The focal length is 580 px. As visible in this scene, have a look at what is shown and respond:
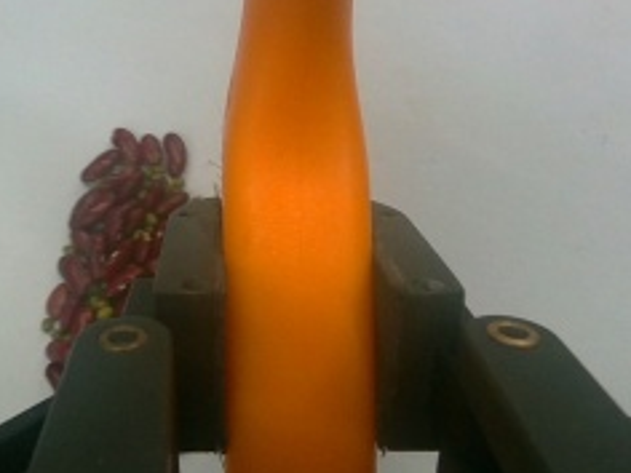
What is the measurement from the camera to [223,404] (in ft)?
0.258

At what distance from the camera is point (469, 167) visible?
0.217 metres

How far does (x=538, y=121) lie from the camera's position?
224mm

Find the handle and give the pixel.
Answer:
[295, 201]

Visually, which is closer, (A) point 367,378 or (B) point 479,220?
(A) point 367,378

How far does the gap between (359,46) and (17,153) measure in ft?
0.456

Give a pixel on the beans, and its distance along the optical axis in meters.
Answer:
(116, 241), 0.201 meters

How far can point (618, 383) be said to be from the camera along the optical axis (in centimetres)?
19.6

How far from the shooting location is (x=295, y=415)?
8.0 centimetres

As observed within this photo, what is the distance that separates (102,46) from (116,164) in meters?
0.054

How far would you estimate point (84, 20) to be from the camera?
0.760 ft

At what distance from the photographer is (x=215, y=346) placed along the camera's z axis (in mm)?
76

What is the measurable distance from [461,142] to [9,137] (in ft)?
0.562

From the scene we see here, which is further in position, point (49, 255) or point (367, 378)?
point (49, 255)

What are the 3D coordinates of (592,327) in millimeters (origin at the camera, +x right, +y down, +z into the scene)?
(89, 30, 201)

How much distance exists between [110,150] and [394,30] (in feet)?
0.391

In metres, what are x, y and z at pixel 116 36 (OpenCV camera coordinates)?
(-0.081, -0.082, 0.230)

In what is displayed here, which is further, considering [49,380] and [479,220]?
[479,220]

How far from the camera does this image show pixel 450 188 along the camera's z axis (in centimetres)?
21.5
